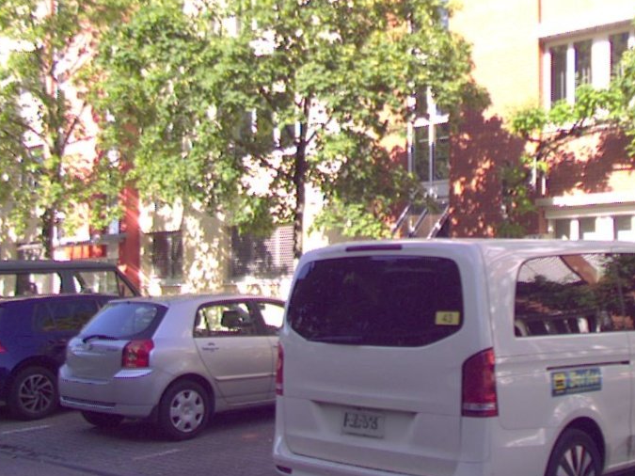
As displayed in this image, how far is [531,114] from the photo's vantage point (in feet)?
58.7

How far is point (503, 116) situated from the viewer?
20120mm

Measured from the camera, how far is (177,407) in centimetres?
941

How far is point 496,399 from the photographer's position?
5069 millimetres

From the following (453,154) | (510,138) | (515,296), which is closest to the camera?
(515,296)

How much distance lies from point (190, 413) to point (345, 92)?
6806mm

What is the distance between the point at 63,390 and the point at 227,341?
5.83 feet

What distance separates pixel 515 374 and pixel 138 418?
5073mm

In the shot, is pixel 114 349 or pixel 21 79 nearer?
pixel 114 349

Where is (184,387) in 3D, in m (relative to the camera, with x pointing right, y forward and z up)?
(-1.32, 9.55, -1.47)

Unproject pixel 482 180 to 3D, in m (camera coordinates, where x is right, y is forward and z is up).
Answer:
(3.65, 20.51, 1.24)

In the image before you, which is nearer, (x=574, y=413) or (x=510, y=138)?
(x=574, y=413)

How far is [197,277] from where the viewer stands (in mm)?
27561

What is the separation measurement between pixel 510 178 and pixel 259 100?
19.9ft

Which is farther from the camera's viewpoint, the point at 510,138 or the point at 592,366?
the point at 510,138

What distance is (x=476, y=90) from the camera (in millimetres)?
17563

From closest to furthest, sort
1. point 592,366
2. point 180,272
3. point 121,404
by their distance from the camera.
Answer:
point 592,366
point 121,404
point 180,272

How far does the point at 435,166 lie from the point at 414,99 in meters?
7.63

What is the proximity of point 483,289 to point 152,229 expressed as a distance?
24.7m

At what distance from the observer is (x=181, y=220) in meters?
28.2

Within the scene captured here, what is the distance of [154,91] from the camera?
732 inches

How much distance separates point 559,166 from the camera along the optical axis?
63.2ft

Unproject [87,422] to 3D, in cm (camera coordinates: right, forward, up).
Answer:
(-257, 1070, -203)
